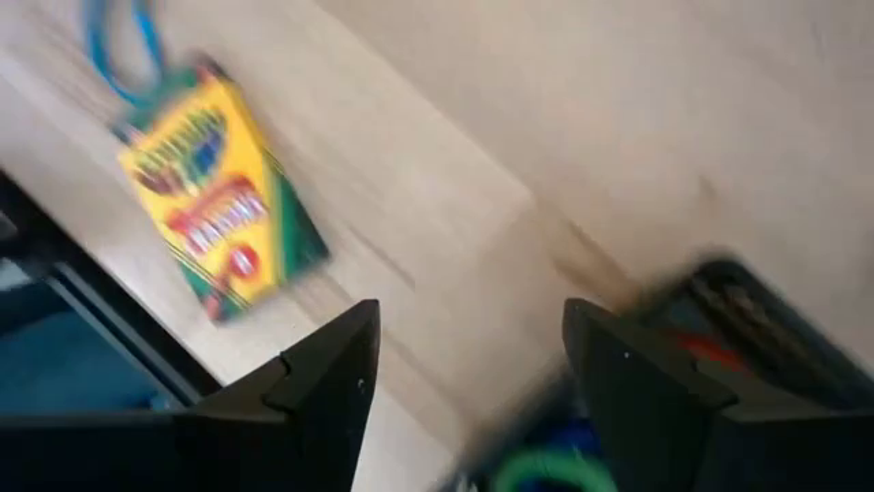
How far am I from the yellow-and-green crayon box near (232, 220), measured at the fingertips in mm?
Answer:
About 152 millimetres.
